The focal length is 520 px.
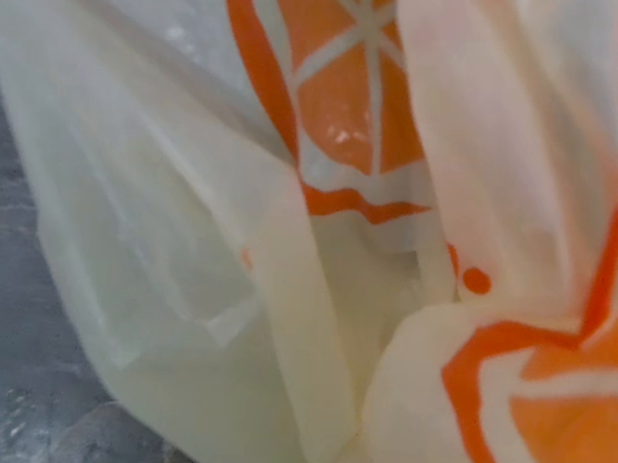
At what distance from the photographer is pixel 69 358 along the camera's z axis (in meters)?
0.113

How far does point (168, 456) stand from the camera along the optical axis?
0.377 ft

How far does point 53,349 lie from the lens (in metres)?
0.113

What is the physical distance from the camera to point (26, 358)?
112 millimetres

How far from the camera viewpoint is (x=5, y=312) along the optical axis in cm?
11.2

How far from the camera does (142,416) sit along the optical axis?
4.50 inches

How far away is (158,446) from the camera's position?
0.376 ft

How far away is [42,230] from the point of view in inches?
4.46
